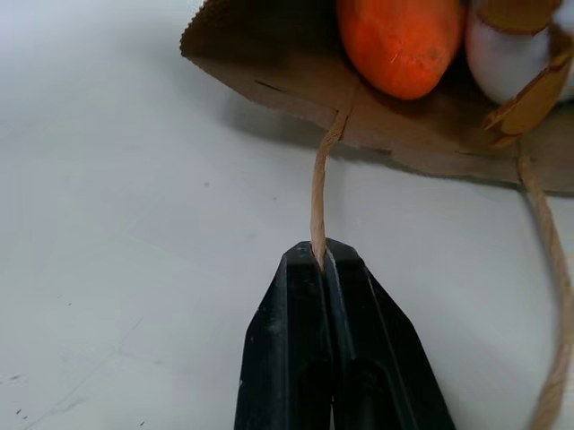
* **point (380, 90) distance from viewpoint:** 13 centimeters.
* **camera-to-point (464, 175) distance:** 13 centimeters.
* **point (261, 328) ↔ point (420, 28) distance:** 11 centimeters.
